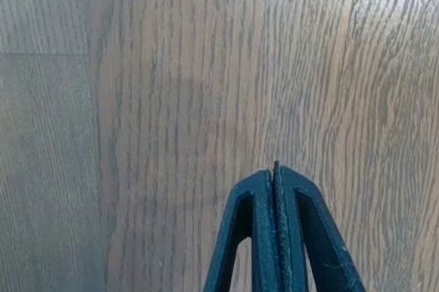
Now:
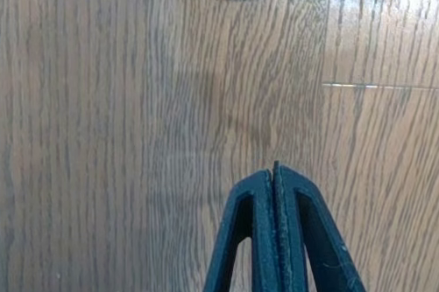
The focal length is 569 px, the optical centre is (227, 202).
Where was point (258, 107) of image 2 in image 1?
[377, 86]
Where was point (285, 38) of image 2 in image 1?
[407, 14]
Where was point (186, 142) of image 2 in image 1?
[300, 124]
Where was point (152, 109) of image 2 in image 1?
[266, 90]
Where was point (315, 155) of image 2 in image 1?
[431, 134]
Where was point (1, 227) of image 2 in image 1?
[104, 215]
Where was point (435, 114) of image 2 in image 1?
out of view
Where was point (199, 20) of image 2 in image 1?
out of view
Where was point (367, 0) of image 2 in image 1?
out of view
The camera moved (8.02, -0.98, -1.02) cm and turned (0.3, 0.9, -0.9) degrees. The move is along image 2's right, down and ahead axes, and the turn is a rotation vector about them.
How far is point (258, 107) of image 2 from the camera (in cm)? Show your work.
Same point in image 1: (377, 86)
Lens distortion: small
With the camera's turn undone = (377, 86) rotated by (-0.3, -0.9, 0.9) degrees = (369, 92)
Parallax in x = 369 - 258 = 111 px
Pixels from centre = 369 - 227 = 142 px
Depth = (focal length × move right - pixels from centre × move ahead) / parallax = (569 × 8.02 - 142 × (-1.02)) / 111 = (4563.38 - (-144.84)) / 111 = 4708.22 / 111 = 42.4 cm
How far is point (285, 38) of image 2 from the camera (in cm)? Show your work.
Same point in image 1: (407, 14)
Lens distortion: small
With the camera's turn undone = (407, 14) rotated by (-0.3, -0.9, 0.9) degrees = (400, 21)
Parallax in x = 400 - 285 = 115 px
Pixels from centre = 400 - 227 = 173 px
Depth = (focal length × move right - pixels from centre × move ahead) / parallax = (569 × 8.02 - 173 × (-1.02)) / 115 = (4563.38 - (-176.46)) / 115 = 4739.84 / 115 = 41.2 cm
